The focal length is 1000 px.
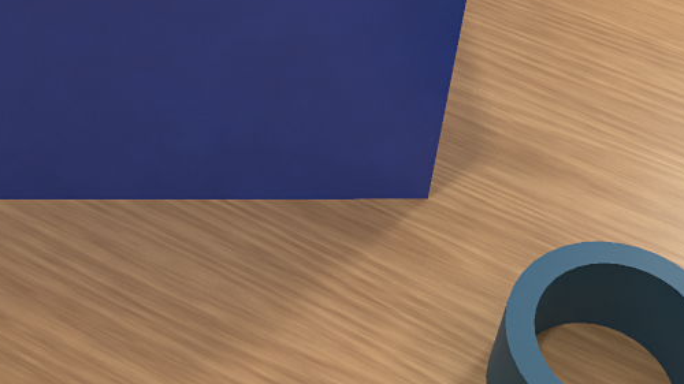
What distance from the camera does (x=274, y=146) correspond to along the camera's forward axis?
488mm

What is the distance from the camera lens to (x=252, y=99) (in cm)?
46.3

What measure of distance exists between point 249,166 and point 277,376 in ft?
0.354

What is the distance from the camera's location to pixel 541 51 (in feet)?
1.999

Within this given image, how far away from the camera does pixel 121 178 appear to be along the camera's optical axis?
1.637 feet

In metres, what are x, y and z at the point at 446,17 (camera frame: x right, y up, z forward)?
(0.046, 0.076, 0.431)

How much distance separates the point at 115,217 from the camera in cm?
50.3

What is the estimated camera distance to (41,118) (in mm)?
465

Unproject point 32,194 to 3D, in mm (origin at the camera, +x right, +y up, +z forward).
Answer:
(-153, -1, 504)

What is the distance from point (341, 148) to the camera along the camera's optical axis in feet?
1.611

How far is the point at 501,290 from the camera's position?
48.8 cm

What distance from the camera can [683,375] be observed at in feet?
1.462

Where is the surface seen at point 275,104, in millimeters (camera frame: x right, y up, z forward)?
(-31, 41, 466)
